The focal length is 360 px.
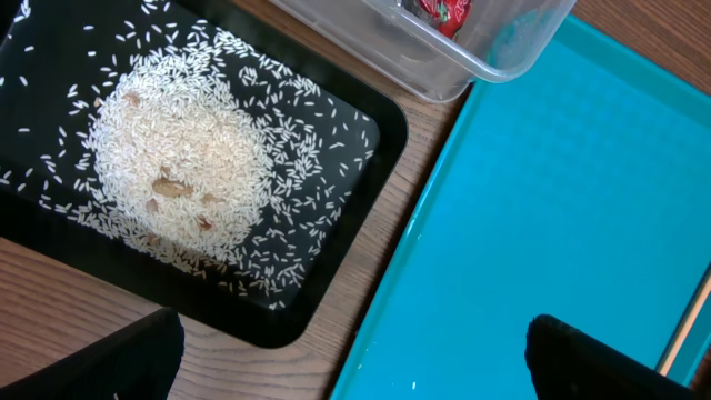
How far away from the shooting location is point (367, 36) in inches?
10.08

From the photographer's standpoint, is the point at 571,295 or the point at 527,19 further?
the point at 571,295

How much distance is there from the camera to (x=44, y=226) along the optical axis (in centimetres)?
24.0

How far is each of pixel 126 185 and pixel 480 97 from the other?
0.264 m

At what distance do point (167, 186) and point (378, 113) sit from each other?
0.157 metres

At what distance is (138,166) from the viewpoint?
248 millimetres

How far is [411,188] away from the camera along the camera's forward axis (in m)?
0.282

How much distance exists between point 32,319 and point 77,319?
28 millimetres

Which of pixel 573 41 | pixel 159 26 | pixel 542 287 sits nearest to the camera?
pixel 159 26

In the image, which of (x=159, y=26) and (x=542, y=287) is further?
(x=542, y=287)

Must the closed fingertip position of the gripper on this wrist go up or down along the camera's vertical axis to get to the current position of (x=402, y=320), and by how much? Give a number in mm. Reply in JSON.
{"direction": "down", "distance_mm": 63}

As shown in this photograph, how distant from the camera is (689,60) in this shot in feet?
0.988

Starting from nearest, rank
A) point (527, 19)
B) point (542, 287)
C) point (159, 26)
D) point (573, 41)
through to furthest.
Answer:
point (527, 19), point (159, 26), point (573, 41), point (542, 287)

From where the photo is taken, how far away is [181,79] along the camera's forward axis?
24.5 cm

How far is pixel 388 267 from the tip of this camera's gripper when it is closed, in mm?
183

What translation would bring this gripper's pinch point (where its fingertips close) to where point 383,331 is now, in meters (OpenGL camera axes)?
(0.023, -0.072, -0.196)

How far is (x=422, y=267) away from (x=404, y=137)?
0.362 feet

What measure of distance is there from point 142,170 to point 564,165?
0.322 metres

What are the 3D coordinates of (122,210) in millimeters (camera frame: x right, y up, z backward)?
(-164, -7, -250)

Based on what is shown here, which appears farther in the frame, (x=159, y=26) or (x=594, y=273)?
(x=594, y=273)

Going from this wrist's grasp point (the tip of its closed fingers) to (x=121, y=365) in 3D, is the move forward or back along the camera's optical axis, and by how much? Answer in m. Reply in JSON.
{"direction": "back", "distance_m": 0.024}

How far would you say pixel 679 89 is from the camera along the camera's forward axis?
28.6cm

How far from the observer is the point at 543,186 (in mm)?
294

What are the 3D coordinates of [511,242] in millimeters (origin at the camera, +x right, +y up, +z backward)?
(127, -34, -296)

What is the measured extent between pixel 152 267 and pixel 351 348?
159 millimetres

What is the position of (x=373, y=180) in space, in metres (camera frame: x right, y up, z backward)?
(0.012, 0.015, -0.262)

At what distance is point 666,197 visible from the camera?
0.310 m
